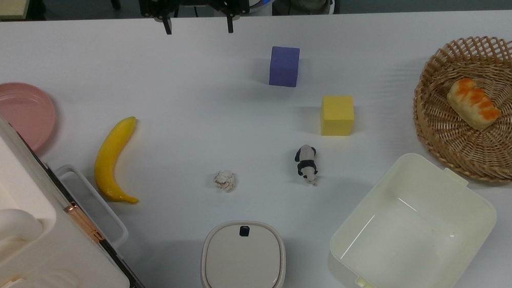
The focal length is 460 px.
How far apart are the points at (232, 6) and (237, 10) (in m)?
0.009
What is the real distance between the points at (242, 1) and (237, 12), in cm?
2.8
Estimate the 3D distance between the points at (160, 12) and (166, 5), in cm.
2.4
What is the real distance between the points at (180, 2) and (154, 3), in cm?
5.5
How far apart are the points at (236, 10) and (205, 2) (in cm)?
5.3
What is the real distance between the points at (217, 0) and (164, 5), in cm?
7.4
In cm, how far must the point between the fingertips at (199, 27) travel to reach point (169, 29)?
4.7
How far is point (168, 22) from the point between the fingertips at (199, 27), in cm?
4.7
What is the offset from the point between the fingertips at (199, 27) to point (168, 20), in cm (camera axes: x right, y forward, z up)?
-4.4, -1.8, 0.5
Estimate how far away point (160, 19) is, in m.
0.668
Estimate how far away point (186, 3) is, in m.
0.635
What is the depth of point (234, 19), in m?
0.678
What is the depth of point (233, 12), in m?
0.655
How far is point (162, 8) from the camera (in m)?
0.637
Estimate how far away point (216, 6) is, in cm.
63.5
